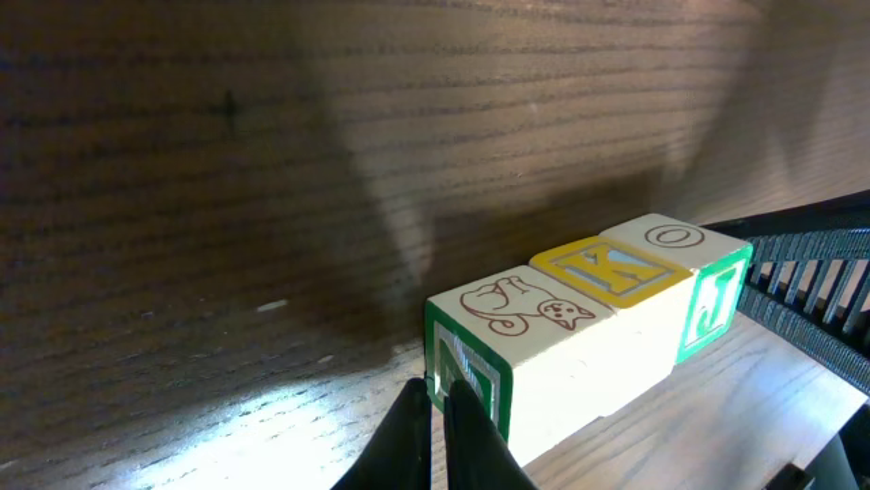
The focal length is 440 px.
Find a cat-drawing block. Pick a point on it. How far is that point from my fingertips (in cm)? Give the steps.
Where the fingertips would meet: pixel (433, 402), depth ≈ 9.5 cm
Cat-drawing block: pixel (518, 335), depth ≈ 8.8 cm
Forward = object depth − fingertip depth = 8.8 − 9.5 = -0.7 cm
Right of the fingertips ≈ 1.7 cm
Down from the fingertips ≈ -1.6 cm
Distance = √(forward² + right² + down²) = √((-0.7)² + 1.7² + (-1.6)²) = 2.4 cm
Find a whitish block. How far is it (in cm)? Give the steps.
Pixel: (708, 252)
Opposite edges: (662, 216), (728, 325)
Span in the image = √((728 − 662)² + (325 − 216)²) = 127 px
Actual span ≈ 3.7 cm
Depth = focal length × actual span / span in the image = 440 × 3.7 / 127 = 12.8 cm
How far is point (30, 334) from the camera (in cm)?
6.3
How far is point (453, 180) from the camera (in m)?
0.096
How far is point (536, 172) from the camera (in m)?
0.110
